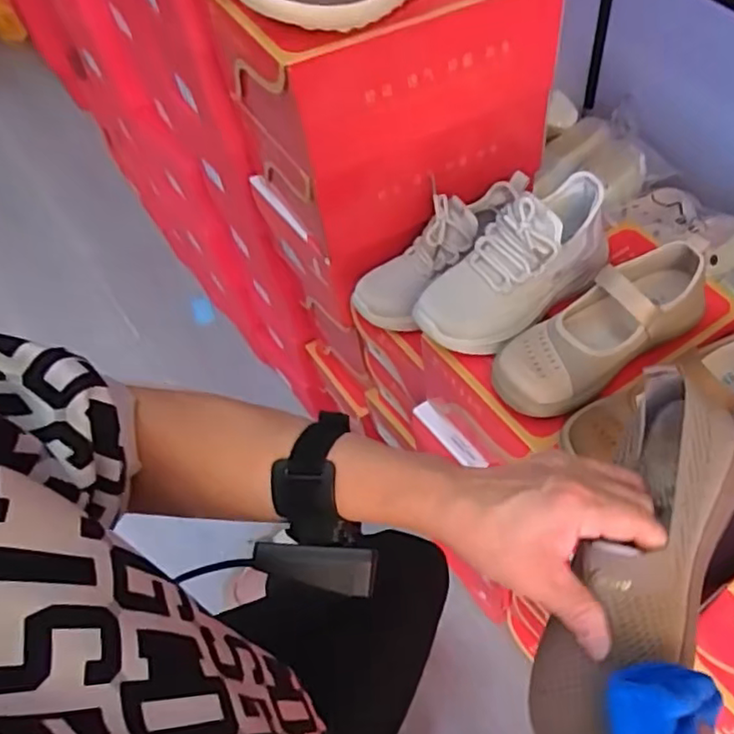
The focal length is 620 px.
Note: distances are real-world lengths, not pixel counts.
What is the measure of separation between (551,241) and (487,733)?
74.0 cm

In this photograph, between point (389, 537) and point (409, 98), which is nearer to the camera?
point (409, 98)

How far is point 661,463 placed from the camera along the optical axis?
38.8 cm

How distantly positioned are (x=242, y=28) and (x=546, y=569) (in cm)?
55.1

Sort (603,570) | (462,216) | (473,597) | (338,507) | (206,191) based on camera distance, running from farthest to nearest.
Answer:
(206,191) > (473,597) > (462,216) > (338,507) > (603,570)

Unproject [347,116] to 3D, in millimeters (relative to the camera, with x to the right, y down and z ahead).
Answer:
(-7, -232, 648)

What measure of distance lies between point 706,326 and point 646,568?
40.7cm

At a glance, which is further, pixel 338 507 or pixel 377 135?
pixel 377 135

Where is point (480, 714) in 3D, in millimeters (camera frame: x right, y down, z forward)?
(178, 544, 888)

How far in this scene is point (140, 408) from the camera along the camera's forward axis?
371 millimetres

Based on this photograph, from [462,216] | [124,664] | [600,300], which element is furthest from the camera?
[462,216]

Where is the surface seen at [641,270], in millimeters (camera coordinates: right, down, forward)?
(285, -98, 611)

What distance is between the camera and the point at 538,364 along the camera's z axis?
1.820 feet

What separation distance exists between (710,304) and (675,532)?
402mm

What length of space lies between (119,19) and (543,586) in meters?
0.99

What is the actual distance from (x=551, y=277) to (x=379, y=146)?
22.4 centimetres

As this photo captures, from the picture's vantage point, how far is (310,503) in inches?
14.25

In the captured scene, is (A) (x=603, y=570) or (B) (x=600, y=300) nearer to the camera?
(A) (x=603, y=570)

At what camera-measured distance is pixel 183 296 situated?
2164mm

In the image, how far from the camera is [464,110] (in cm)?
69.7

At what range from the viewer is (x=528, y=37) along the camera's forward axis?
0.66 meters

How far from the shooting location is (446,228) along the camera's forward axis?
0.71m

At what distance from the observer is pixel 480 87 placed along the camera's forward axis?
686 mm
